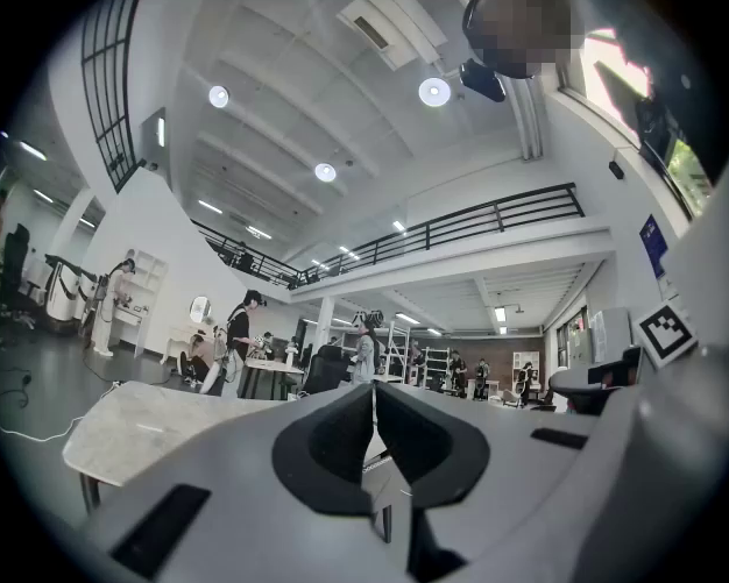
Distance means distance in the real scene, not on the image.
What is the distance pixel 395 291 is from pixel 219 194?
7957 millimetres

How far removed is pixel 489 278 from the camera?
2.665m

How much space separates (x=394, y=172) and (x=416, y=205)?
5.135 feet

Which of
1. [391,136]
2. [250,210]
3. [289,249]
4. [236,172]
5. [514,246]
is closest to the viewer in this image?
[514,246]

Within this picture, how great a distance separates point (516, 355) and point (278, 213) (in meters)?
10.647

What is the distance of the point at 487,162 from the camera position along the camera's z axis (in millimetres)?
2615

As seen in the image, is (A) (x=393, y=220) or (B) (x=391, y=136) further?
(A) (x=393, y=220)

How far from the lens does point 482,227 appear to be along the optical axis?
2.412 meters

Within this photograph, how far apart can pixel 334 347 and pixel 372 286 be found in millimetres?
1563

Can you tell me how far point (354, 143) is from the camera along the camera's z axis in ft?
12.598

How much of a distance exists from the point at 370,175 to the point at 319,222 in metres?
2.721

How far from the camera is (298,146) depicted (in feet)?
13.095

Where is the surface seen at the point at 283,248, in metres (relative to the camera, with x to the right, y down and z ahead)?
(-4.164, -2.221, 8.472)

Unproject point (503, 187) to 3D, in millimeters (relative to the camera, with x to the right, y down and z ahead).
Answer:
(2426, -1838, 2318)

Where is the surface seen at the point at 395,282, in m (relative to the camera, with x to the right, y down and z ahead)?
(0.535, -0.162, 3.004)

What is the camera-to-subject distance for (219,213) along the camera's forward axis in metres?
6.227

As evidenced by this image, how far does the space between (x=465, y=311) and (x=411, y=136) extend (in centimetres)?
471.8

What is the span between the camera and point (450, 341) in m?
6.620

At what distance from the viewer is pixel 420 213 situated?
3470mm

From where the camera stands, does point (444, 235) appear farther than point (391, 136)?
No

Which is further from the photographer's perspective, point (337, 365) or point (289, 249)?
point (289, 249)

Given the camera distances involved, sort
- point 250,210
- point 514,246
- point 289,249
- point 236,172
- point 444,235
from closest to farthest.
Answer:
point 514,246
point 444,235
point 236,172
point 250,210
point 289,249

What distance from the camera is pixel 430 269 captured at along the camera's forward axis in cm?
260.7
